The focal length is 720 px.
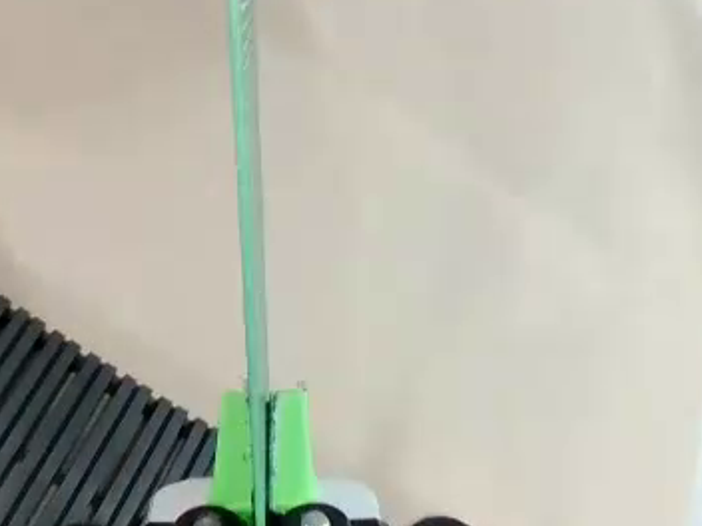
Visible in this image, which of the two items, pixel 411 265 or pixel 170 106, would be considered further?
pixel 411 265

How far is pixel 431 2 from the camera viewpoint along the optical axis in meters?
0.46

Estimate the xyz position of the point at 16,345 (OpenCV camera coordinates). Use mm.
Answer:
(-119, 31, 240)

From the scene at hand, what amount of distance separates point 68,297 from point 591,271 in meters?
0.30

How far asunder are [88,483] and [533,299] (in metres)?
0.26

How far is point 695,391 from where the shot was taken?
1.433 feet

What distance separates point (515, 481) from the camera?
1.129 feet

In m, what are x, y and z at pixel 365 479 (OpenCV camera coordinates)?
(0.008, 0.094, 0.306)

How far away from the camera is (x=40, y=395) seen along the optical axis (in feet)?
0.78

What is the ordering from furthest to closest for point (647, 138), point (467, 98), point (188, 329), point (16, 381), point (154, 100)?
point (647, 138) → point (467, 98) → point (154, 100) → point (188, 329) → point (16, 381)

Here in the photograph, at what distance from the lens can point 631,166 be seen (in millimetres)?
492

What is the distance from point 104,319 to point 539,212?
26.3 centimetres

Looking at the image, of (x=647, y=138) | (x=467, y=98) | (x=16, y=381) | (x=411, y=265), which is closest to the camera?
(x=16, y=381)

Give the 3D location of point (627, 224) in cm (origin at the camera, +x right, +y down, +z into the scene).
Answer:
(18.7, -2.5, 46.3)

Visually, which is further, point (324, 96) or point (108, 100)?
point (324, 96)

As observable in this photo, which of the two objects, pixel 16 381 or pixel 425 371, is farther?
pixel 425 371

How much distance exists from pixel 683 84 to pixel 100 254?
0.52 metres

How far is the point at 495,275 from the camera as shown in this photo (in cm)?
38.7

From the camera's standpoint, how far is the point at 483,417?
1.144ft

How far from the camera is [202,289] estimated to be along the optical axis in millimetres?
304

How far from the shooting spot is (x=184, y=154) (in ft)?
1.07

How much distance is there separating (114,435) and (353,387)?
11.6cm

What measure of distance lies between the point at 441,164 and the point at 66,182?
0.20 meters
